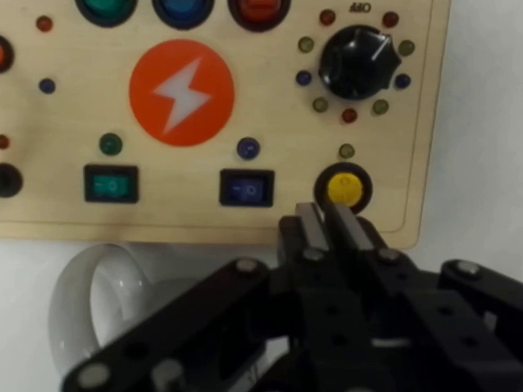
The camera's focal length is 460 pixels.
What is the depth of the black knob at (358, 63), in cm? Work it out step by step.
Real size ~ 2.5 cm
Opposite edges: (342, 97), (375, 29)
Apparent size = sqrt((375 - 342)**2 + (97 - 29)**2) = 76 px
Depth = focal length * real size / apparent size = 460 * 2.5 / 76 = 15.1 cm
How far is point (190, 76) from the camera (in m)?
0.172
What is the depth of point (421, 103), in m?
0.174
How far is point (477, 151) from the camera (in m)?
0.208
